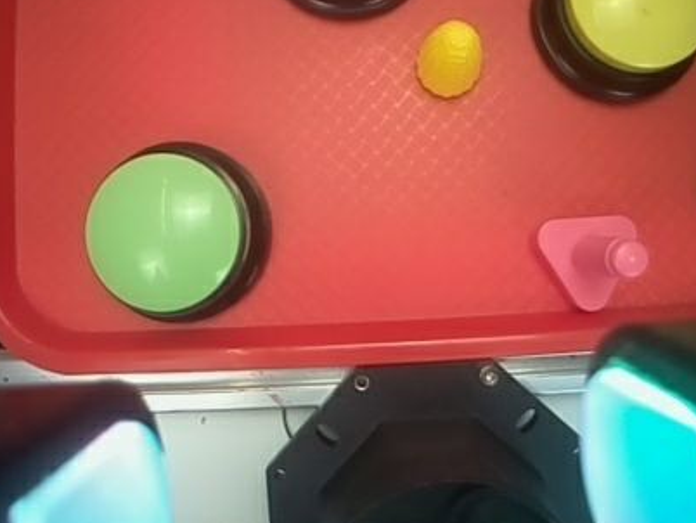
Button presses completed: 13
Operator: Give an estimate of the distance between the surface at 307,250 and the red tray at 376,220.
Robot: 37 mm
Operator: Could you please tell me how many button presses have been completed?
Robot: 13 button presses have been completed.
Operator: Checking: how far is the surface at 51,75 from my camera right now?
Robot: 290 mm
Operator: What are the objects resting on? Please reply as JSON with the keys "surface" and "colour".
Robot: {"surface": "tray", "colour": "red"}
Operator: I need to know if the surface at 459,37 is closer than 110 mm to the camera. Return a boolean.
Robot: false
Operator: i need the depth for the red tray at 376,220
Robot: 284 mm
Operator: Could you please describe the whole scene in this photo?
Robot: A red tray with a textured surface holds round push buttons with black bases, including a green one and a yellow-green one, along with a small yellow shell-shaped object and a pink triangular piece with a knob. Below the tray are a metal rail, a pale surface and a black angular part with screws. Two blurry dark shapes with glowing blue-white areas, probably the gripper's fingers, show at the lower corners.
